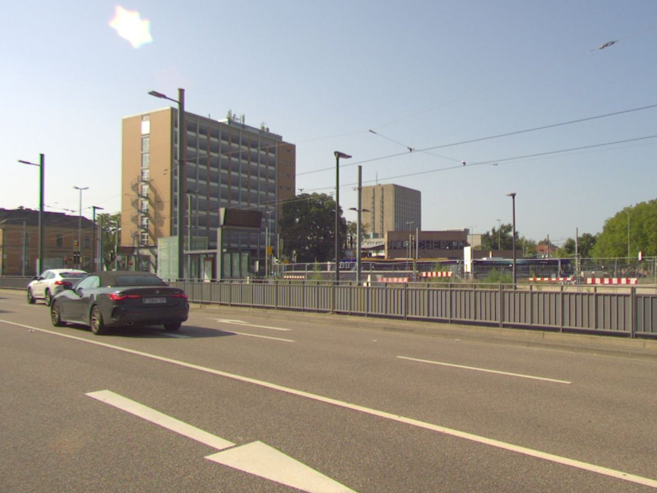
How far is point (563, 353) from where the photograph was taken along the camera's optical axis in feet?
32.0

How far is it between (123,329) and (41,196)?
31.9 metres

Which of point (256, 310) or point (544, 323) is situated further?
point (256, 310)

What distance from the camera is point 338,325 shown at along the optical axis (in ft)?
48.6

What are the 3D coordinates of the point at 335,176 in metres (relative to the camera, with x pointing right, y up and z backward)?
(0.24, 1.99, -16.26)

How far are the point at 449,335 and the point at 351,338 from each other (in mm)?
2179

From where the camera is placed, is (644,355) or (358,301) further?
(358,301)

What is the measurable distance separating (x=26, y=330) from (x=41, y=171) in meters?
28.3

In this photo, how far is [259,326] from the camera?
1564 cm

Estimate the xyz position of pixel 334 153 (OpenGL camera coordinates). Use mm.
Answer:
(230, 2651, -16321)

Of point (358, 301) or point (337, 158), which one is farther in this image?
point (337, 158)

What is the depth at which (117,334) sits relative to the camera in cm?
1192

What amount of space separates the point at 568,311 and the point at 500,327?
1.90 meters

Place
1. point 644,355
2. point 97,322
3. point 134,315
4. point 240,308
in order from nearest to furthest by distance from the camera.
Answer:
point 644,355, point 134,315, point 97,322, point 240,308

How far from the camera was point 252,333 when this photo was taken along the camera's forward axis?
1349 centimetres

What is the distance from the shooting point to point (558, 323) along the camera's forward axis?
35.0ft

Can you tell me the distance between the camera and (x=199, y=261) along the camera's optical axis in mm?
44963

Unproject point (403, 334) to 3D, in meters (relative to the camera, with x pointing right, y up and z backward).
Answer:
(1.82, -2.04, -13.02)

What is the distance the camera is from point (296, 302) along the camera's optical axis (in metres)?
17.3

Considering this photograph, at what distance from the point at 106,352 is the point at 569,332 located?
28.6ft

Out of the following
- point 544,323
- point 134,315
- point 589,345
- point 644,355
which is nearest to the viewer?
point 644,355

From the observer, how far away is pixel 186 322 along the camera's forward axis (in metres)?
12.1

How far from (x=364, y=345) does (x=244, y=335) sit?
348cm
